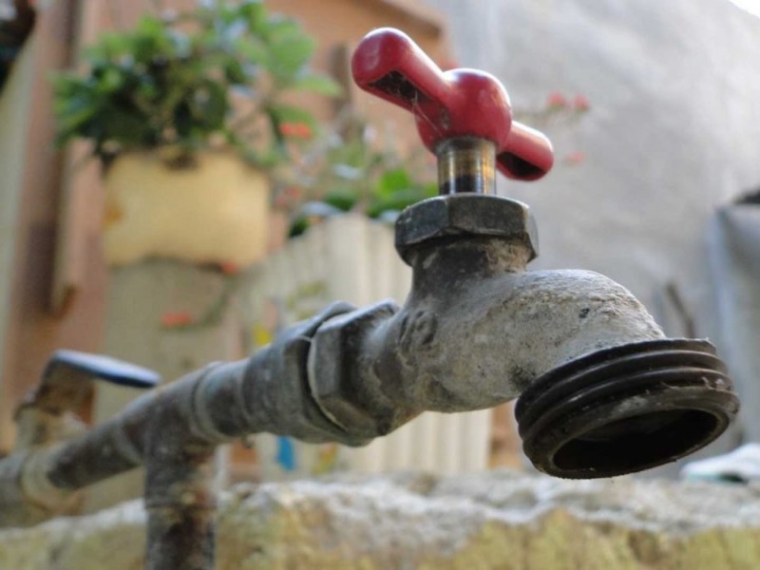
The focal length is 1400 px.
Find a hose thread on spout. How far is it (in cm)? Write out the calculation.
Pixel: (625, 409)
Endpoints: (521, 436), (730, 383)
Span in the image = √((730 - 521)² + (436 - 383)²) = 216 px
Physical span ≈ 2.8 cm
Distance from the camera = focal length · physical span / span in the image = 1400 · 2.8 / 216 = 18.1 cm
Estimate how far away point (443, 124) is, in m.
0.22
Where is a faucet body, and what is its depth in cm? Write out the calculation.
Pixel: (466, 330)
Endpoints: (310, 378), (626, 290)
Span in the image = √((626 - 310)² + (378 - 290)²) = 328 px
Physical span ≈ 4.9 cm
Distance from the camera = focal length · physical span / span in the image = 1400 · 4.9 / 328 = 20.9 cm
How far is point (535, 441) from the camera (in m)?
0.18
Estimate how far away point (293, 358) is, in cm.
23.5
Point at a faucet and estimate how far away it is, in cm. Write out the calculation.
Pixel: (507, 306)
Endpoints: (351, 63), (636, 469)
Span in the image = √((636 - 351)² + (469 - 63)²) = 496 px
Physical span ≈ 7.3 cm
Distance from the camera = focal length · physical span / span in the image = 1400 · 7.3 / 496 = 20.6 cm
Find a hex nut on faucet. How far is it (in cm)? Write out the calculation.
Pixel: (342, 379)
Endpoints: (344, 314), (356, 436)
Span in the image = √((356 - 344)² + (436 - 314)²) = 123 px
Physical span ≈ 2.0 cm
Distance from the camera = focal length · physical span / span in the image = 1400 · 2.0 / 123 = 22.8 cm
